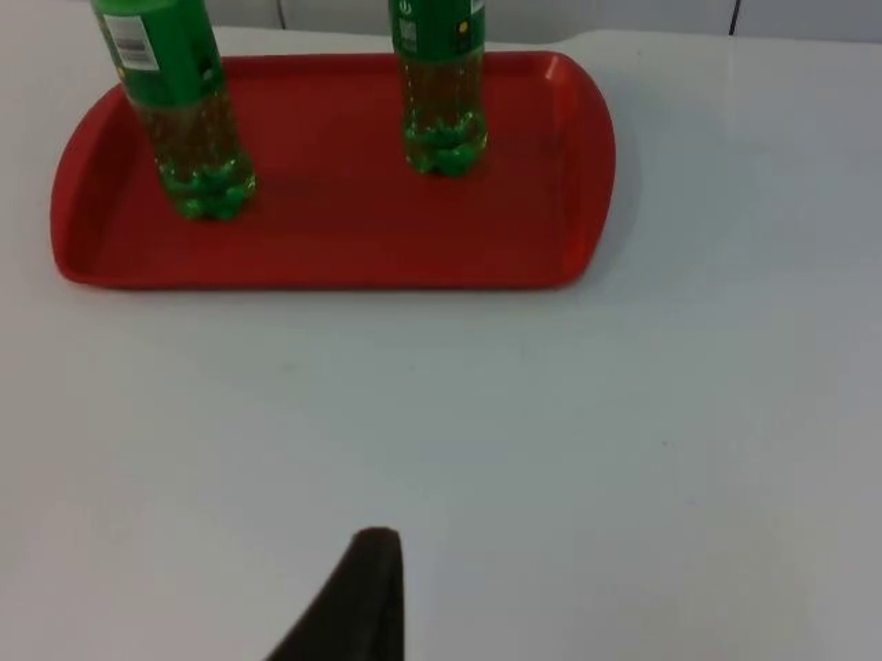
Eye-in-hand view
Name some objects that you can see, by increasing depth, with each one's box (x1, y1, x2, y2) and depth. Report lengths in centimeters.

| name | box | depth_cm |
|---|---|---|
| green plastic bottle | [92, 0, 256, 219] | 48.4 |
| green plastic bottle | [389, 0, 488, 176] | 51.7 |
| red tray | [51, 52, 615, 289] | 58.7 |

